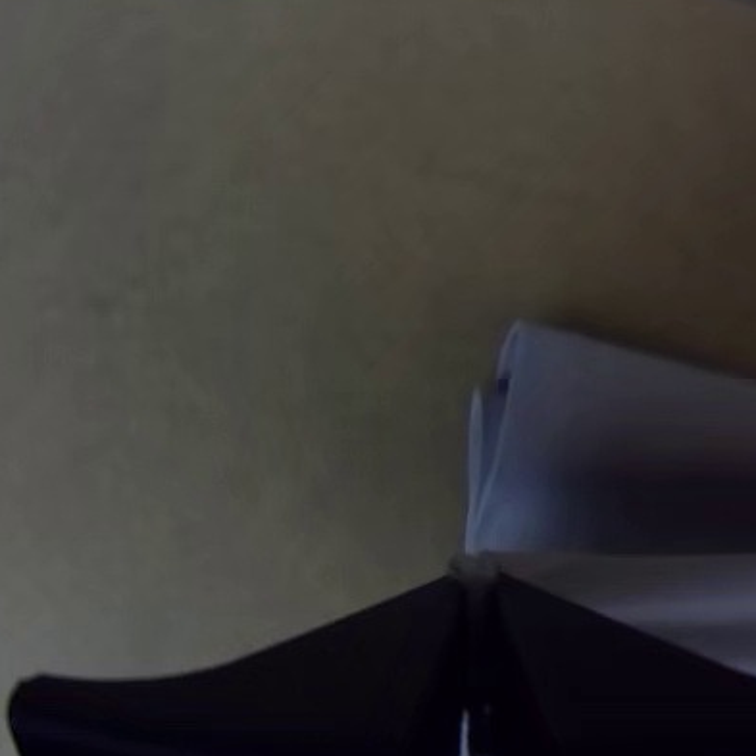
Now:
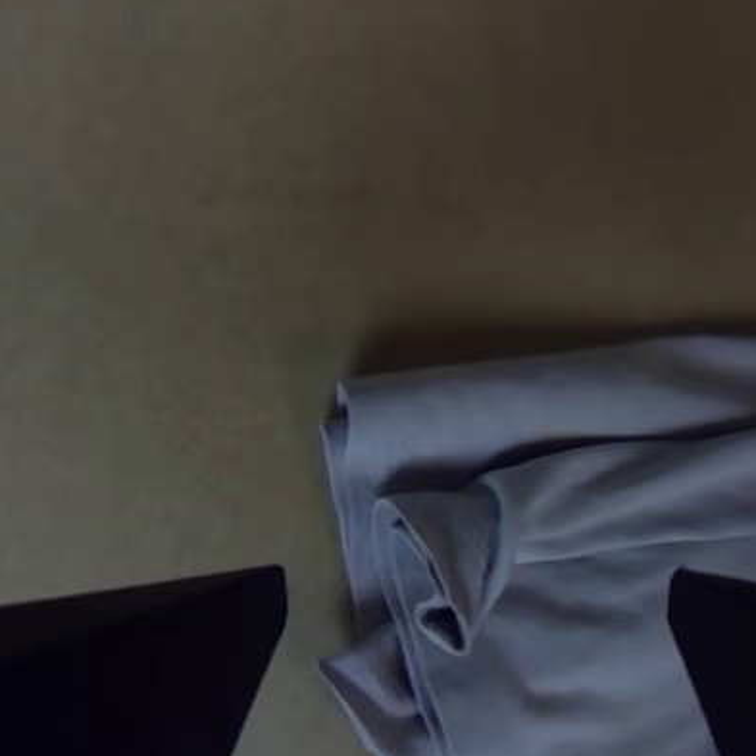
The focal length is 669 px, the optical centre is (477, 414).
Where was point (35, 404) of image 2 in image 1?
[186, 316]
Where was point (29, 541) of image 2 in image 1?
[132, 449]
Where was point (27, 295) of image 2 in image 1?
[211, 214]
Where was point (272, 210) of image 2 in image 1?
[479, 197]
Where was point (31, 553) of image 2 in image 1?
[130, 461]
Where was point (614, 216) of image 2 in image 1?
out of view
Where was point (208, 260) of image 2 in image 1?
[406, 226]
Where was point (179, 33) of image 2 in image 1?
[413, 29]
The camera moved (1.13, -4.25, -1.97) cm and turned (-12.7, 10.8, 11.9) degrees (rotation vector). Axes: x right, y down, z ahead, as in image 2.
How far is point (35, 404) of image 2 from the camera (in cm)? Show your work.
Same point in image 1: (186, 316)
Lens distortion: too large to triangulate
Depth by eye ~ 17.7 cm
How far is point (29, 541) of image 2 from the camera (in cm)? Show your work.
Same point in image 1: (132, 449)
Lens distortion: too large to triangulate
Depth by eye ~ 17.1 cm
